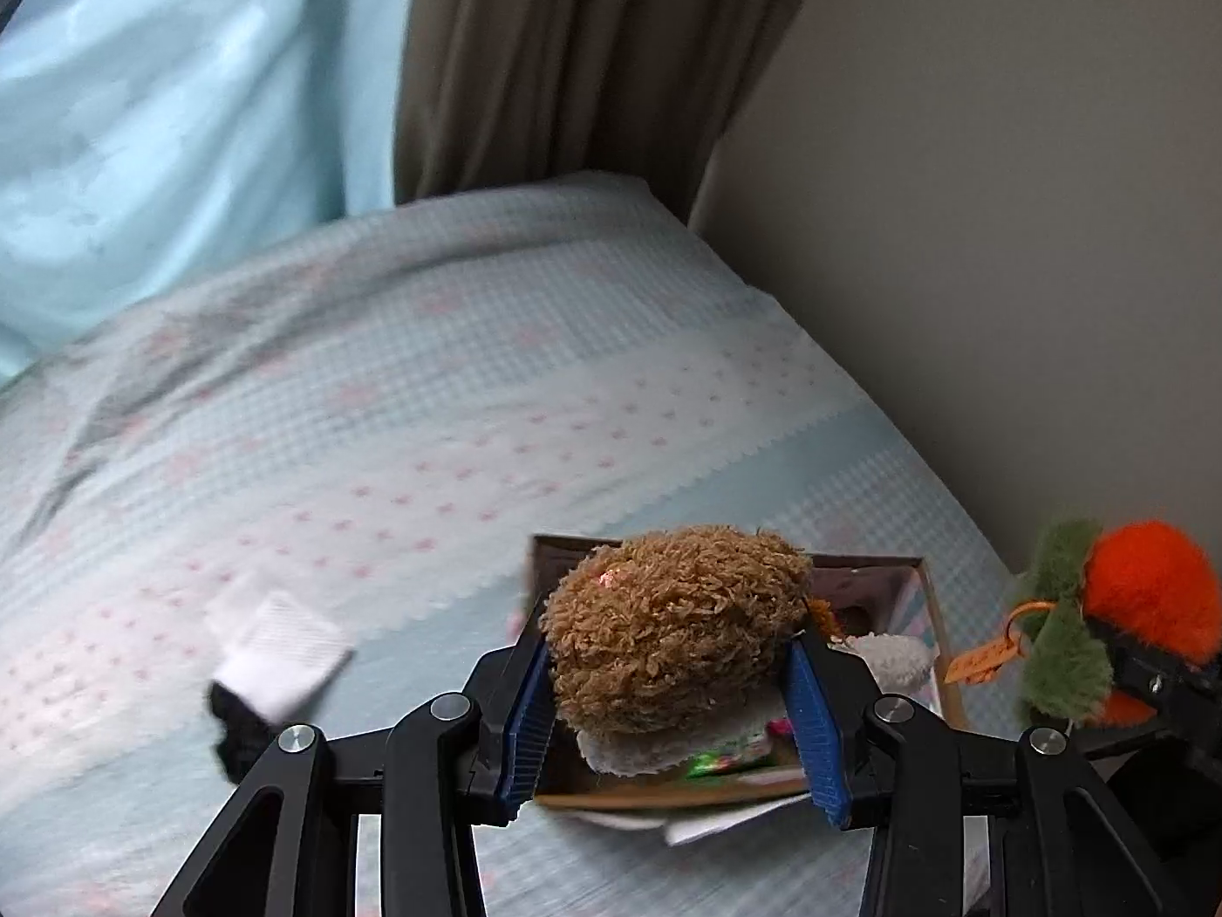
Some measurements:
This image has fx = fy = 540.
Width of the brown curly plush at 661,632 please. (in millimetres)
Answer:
33 mm
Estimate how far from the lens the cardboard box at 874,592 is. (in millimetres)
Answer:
455 mm
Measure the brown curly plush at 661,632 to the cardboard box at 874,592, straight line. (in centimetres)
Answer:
42.4 cm
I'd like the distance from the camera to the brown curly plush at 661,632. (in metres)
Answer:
0.082 m
